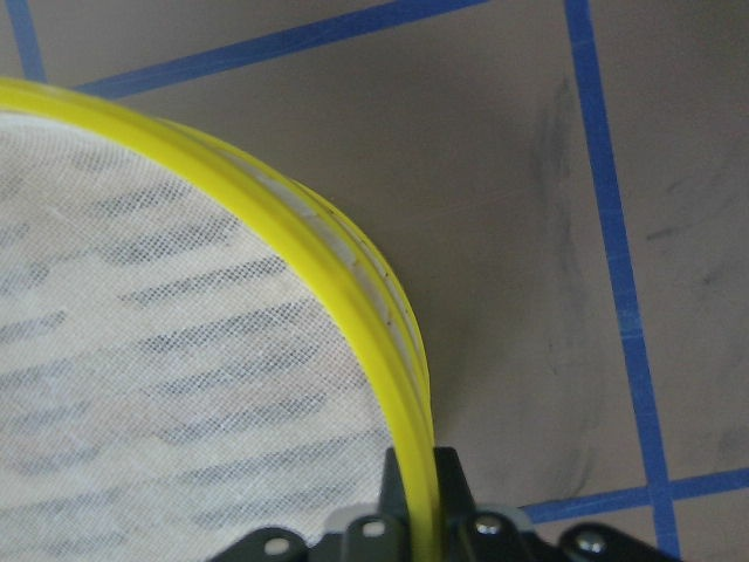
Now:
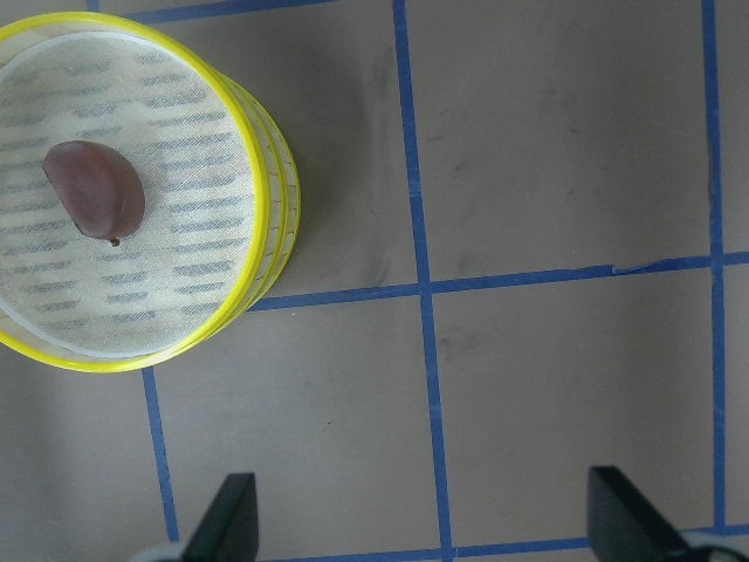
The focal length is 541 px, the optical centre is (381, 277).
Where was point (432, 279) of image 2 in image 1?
[672, 476]
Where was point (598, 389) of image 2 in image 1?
out of view
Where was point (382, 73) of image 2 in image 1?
[554, 128]
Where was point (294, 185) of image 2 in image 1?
[422, 353]
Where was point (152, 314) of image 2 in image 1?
out of view
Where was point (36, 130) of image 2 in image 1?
out of view
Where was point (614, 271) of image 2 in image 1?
out of view
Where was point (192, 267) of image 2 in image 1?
out of view
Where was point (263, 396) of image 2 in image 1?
out of view
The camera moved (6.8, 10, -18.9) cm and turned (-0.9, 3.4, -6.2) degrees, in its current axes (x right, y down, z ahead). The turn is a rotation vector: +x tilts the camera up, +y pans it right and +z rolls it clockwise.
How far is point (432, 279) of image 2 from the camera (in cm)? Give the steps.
In image 1: (672, 476)
Lens distortion: small
Corrected for the turn = (672, 476) rotated by (0.9, -3.4, 6.2) degrees = (609, 488)
Shift in y = 488 - 279 = 209 px
Pixels from centre = 488 - 277 = 211 px
Depth = (focal length · move down - pixels from centre · move ahead) / shift = (541 · 10 - 211 · (-18.9)) / 209 = (5410 - (-3987.9)) / 209 = 9397.9 / 209 = 45.0 cm
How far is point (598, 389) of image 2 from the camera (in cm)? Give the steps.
In image 1: out of view, so can't triangulate
Depth ≈ 45.7 cm
